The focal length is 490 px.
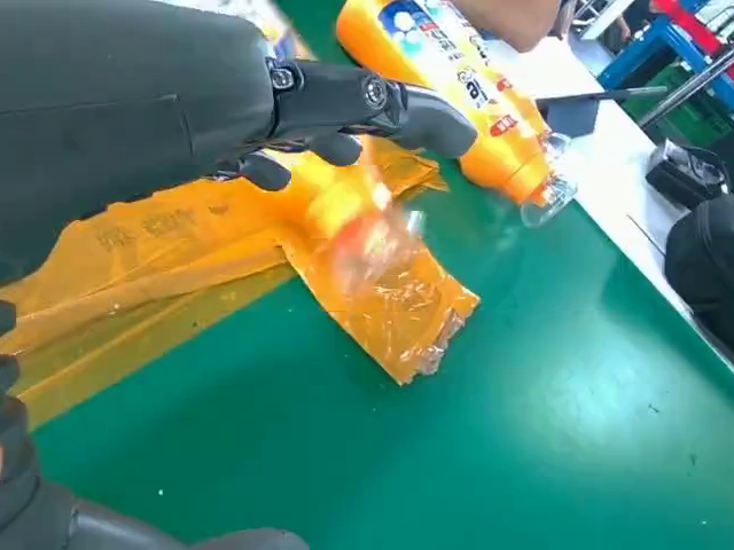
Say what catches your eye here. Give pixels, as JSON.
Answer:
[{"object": "yellow sheet", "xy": [166, 276]}]

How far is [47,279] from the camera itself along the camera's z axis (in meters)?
0.238

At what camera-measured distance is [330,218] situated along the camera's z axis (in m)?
0.335

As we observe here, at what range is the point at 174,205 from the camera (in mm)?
296

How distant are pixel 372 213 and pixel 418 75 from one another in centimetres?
17.2

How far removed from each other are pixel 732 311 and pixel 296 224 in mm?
584

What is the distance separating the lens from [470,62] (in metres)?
0.471

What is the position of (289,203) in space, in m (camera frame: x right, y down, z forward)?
(-0.052, -0.048, 0.329)

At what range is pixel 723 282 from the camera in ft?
2.003

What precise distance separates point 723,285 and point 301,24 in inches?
23.17

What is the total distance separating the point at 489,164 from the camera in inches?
18.49

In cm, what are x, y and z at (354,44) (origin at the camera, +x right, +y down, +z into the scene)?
(-1.2, -22.4, 47.4)

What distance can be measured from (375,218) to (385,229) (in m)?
0.014

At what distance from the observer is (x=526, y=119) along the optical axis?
47.9cm

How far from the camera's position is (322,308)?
321mm
